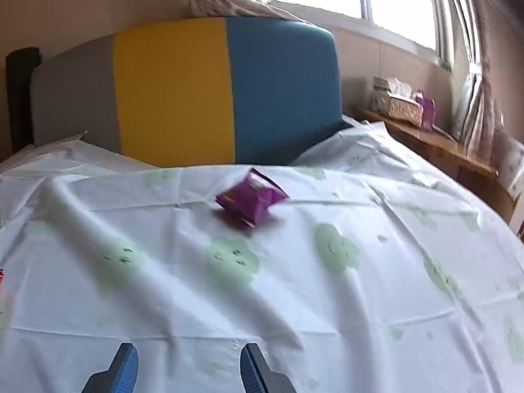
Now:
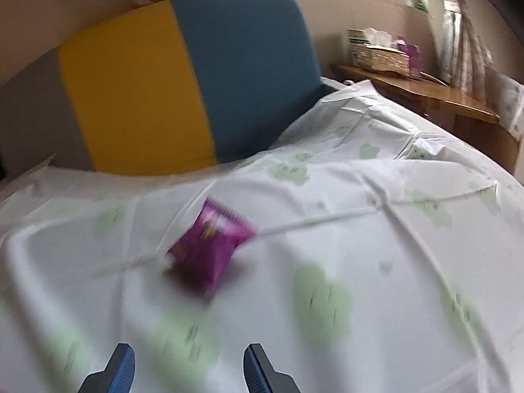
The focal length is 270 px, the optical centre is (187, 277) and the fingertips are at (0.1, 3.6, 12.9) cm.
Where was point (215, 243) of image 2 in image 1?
[258, 195]
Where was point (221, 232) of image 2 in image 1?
[266, 186]
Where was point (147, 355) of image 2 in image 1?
[199, 262]
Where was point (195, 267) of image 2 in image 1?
[240, 209]
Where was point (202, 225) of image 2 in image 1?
[250, 179]
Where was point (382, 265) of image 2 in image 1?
[380, 237]
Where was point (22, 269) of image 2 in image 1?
[68, 199]
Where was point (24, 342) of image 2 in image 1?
[68, 250]
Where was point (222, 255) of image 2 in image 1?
[261, 205]
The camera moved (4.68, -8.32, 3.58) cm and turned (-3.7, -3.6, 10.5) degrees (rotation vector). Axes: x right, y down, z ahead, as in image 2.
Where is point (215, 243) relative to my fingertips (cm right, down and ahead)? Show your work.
In image 1: (258, 195)
Lens distortion: too large to triangulate
Depth by eye ≈ 19.9 cm
Right of the camera = (x − centre x) × depth / focal length = (215 − 187) × 19.9 / 270 = 2.1 cm
Down from the camera = (y − centre y) × depth / focal length = (243 − 277) × 19.9 / 270 = -2.5 cm
Offset = (right, down, depth) − fingertips = (2.1, -2.5, 19.9) − (0.1, 3.6, 12.9) = (2.0, -6.1, 7.0) cm
Would closing now pinch that exact spot? no
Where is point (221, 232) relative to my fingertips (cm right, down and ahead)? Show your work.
In image 1: (266, 186)
Lens distortion: too large to triangulate
Depth by eye ≈ 20.0 cm
Right of the camera = (x − centre x) × depth / focal length = (221 − 187) × 20.0 / 270 = 2.5 cm
Down from the camera = (y − centre y) × depth / focal length = (232 − 277) × 20.0 / 270 = -3.3 cm
Offset = (right, down, depth) − fingertips = (2.5, -3.3, 20.0) − (0.1, 3.6, 12.9) = (2.4, -6.9, 7.1) cm
Would closing now pinch that exact spot? no
